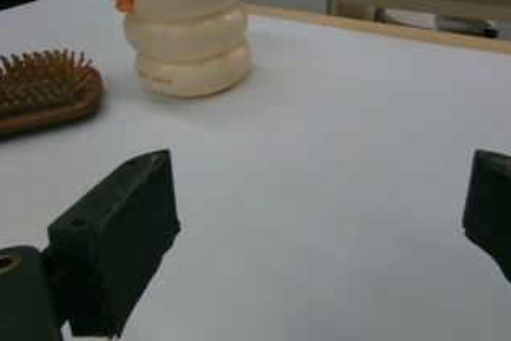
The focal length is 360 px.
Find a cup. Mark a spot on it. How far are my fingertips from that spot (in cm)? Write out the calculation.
Where the fingertips would meet: pixel (315, 165), depth ≈ 11.2 cm
Cup: pixel (185, 23), depth ≈ 26.1 cm
Ahead = object depth - fingertip depth = 26.1 - 11.2 = 14.9 cm
Right of the fingertips ≈ -8.4 cm
Down from the fingertips ≈ -9.6 cm
Distance = √(ahead² + right² + down²) = √(14.9² + (-8.4)² + (-9.6)²) = 19.6 cm
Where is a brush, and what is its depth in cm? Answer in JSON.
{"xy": [17, 100], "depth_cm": 26.5}
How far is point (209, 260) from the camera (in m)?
0.174
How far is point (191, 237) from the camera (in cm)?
18.6
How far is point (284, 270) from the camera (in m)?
0.168
